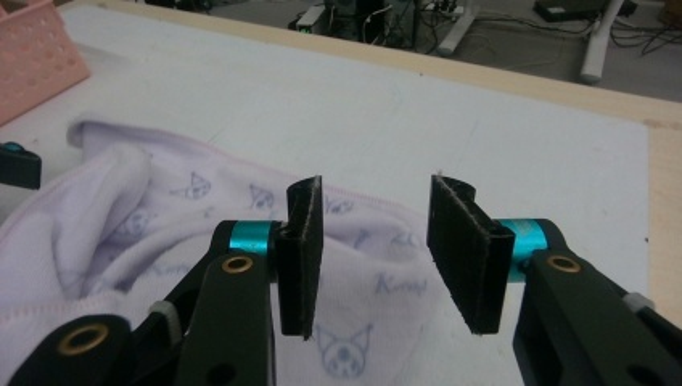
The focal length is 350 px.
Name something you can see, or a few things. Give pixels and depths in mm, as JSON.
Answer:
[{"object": "cloth", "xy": [161, 224], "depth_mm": 227}]

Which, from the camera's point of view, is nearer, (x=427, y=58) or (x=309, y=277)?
(x=309, y=277)

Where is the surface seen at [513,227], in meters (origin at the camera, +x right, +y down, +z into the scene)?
(0.040, 0.008, 0.080)

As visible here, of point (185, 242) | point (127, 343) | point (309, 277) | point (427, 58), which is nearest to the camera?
point (127, 343)

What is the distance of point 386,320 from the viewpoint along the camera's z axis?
0.613 feet

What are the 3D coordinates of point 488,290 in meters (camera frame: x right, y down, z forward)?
(0.032, 0.021, 0.074)

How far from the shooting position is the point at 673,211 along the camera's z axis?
23.2cm

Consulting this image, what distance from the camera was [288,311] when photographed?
0.252 ft

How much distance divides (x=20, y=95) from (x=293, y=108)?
0.283m

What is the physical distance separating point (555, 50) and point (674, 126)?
5.096 ft

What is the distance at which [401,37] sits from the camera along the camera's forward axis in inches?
64.71

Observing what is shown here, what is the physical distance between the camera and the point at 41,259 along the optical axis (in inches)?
7.21

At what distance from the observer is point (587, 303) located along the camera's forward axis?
0.056 meters

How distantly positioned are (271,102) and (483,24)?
5.955 feet

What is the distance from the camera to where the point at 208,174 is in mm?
263

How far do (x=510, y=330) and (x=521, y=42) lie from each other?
5.989 ft

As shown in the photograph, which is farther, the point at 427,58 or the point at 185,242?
the point at 427,58

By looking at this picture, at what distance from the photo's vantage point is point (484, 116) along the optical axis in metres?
0.305
